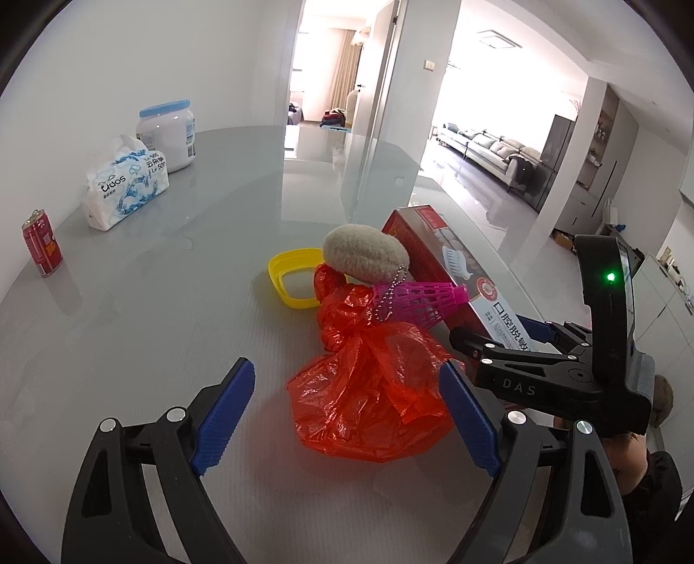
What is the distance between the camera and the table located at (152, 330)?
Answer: Depth: 19cm.
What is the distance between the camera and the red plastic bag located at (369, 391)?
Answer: Depth: 14cm.
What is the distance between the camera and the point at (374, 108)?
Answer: Depth: 196cm.
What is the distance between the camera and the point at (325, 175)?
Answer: Depth: 51cm.
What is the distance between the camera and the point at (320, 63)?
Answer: Depth: 405cm.
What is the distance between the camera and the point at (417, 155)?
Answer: Depth: 207cm.
